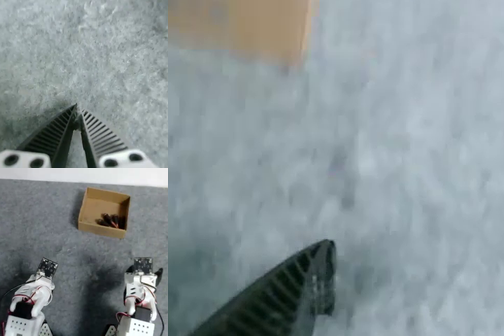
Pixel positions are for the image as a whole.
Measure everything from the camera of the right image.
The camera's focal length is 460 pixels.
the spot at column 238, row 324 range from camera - 9.4 centimeters
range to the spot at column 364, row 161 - 20.4 centimeters
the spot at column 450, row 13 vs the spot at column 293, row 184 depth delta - 6.9 centimeters
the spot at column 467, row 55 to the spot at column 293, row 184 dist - 12.4 centimeters
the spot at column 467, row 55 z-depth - 24.7 centimeters
